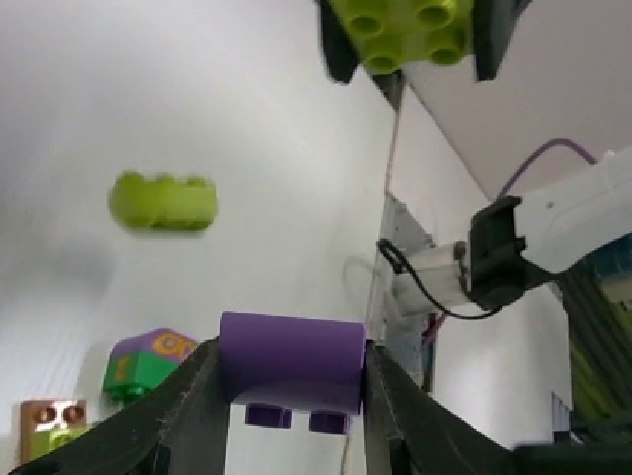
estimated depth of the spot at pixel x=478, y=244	22.3 inches
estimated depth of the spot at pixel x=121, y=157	15.9 inches
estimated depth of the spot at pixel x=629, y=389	182.4 inches
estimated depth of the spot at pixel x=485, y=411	29.1 inches
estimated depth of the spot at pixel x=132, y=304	14.8 inches
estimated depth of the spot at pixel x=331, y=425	5.3 inches
